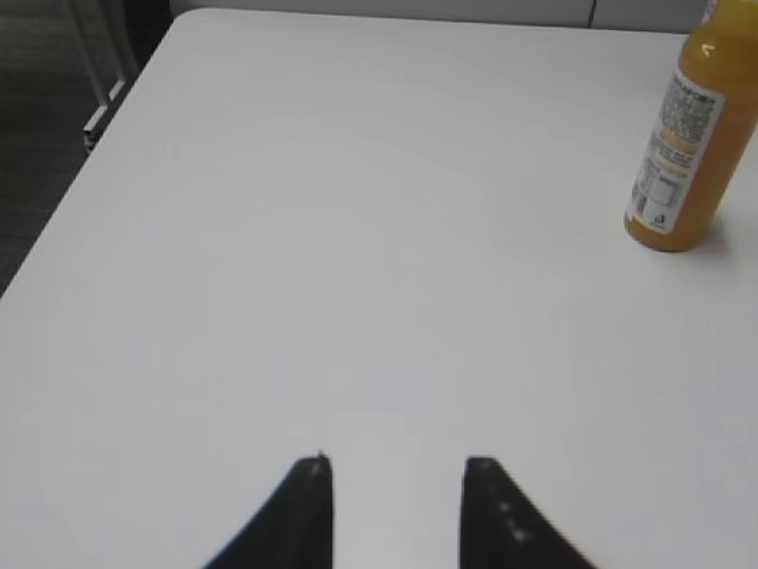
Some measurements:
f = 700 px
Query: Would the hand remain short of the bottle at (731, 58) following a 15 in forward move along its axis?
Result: nope
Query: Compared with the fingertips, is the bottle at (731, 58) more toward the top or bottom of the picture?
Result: The bottle at (731, 58) is closer to the top edge than the fingertips.
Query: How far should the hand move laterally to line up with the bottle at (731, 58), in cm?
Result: Something like 17.8 cm to the right.
